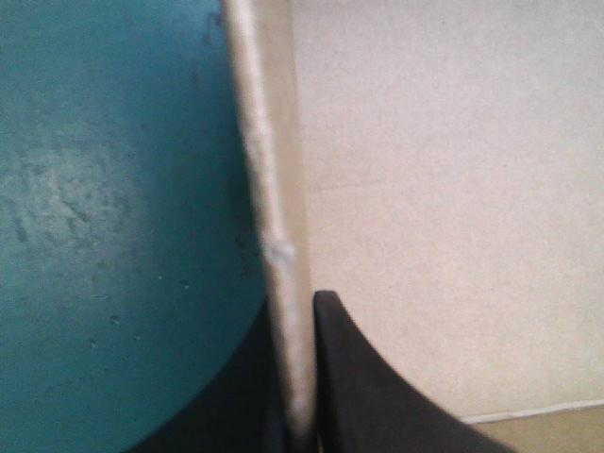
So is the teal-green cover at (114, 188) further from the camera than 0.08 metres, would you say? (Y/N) Y
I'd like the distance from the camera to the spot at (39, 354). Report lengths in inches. Close to 7.0 inches.
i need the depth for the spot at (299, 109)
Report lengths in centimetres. 15.1 centimetres, roughly.
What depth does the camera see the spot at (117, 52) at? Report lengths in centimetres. The spot at (117, 52) sits about 14.7 centimetres away.
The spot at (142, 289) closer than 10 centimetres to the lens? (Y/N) N
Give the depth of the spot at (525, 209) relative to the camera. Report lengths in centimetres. Estimated at 16.5 centimetres.
